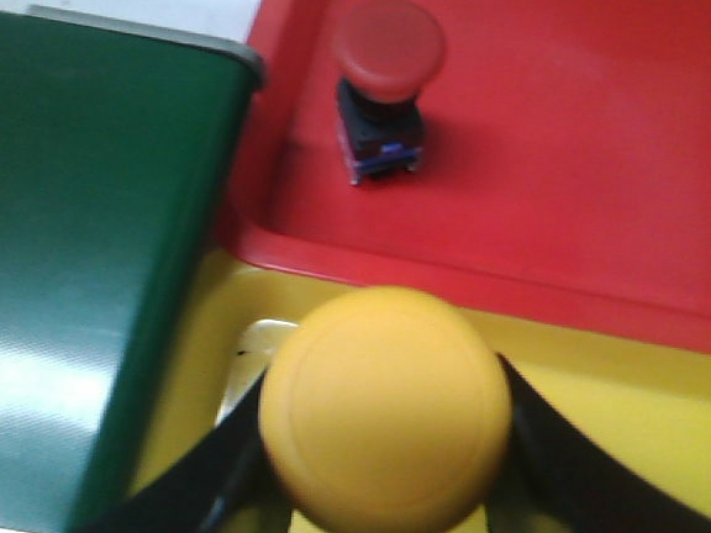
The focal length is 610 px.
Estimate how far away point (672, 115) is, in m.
0.293
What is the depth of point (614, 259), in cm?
26.0
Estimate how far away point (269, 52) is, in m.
0.245
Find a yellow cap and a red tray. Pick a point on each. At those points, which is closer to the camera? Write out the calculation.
Yellow cap: at (386, 407), depth ≈ 8.6 cm
Red tray: at (595, 191), depth ≈ 27.2 cm
Compare the depths: 8.6 < 27.2
Closer to the camera: yellow cap
